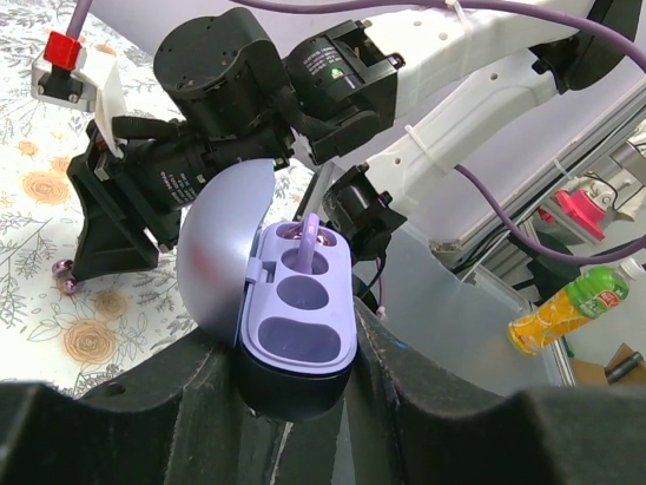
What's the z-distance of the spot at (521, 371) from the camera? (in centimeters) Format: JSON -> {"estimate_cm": 74.8}
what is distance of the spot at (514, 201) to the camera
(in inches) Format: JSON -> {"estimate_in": 30.9}
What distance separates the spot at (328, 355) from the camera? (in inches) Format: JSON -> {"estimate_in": 4.1}
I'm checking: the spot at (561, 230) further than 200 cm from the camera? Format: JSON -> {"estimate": false}
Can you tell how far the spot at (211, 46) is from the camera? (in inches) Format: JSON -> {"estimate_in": 10.5}
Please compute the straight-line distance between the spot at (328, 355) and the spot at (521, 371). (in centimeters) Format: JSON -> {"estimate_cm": 74.0}
